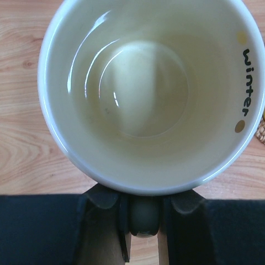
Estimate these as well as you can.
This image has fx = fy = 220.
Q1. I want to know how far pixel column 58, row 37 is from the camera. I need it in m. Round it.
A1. 0.08 m.

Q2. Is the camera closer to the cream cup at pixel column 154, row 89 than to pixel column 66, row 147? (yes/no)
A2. No.

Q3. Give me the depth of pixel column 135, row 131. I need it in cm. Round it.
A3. 15 cm.

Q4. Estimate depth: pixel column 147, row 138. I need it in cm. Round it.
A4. 14 cm.

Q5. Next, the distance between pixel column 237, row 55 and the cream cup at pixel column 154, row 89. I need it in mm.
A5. 63 mm.

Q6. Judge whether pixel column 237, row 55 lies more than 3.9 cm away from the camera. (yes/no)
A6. Yes.

